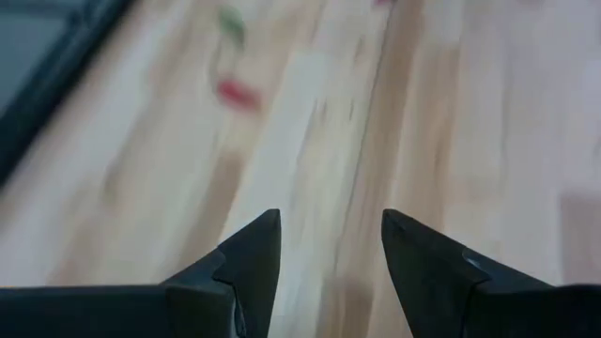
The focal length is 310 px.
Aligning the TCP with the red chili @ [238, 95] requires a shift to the left.
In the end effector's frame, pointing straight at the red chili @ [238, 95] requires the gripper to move up.
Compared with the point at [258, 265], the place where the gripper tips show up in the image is higher.
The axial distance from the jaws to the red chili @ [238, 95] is 0.226 m.
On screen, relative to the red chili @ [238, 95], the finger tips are lower.
